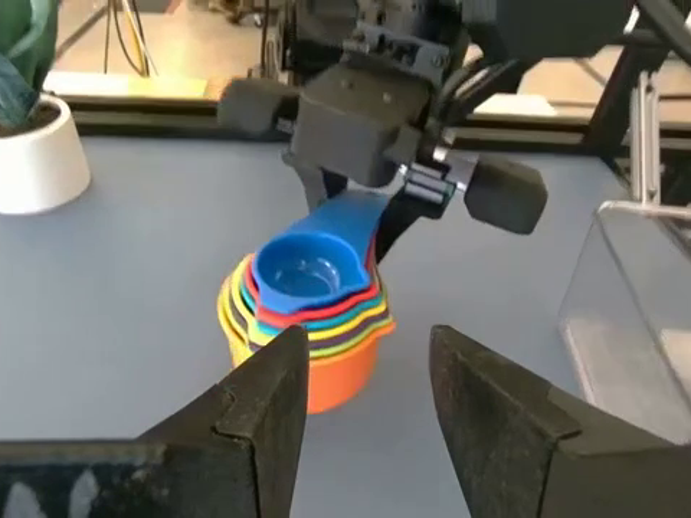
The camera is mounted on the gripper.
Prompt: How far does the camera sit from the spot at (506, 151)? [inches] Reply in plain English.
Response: 22.9 inches, roughly.

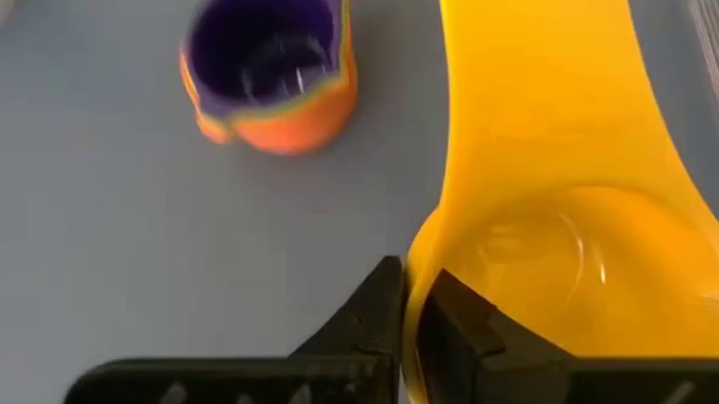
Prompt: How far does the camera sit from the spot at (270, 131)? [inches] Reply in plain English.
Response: 7.3 inches, roughly.

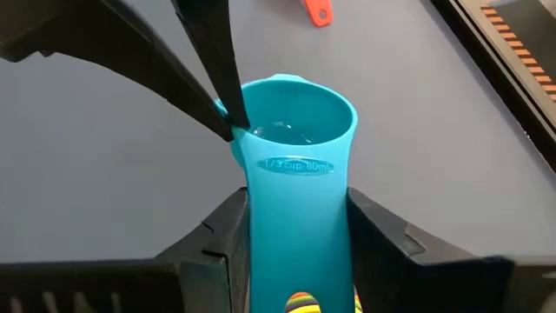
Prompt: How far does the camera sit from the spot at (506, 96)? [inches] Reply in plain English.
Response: 12.9 inches, roughly.

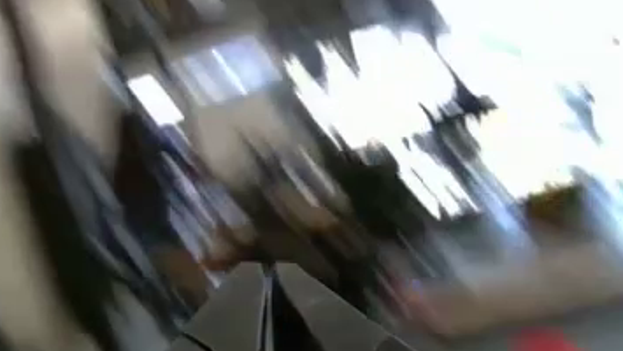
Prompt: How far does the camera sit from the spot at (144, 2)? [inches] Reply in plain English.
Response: 95.8 inches, roughly.

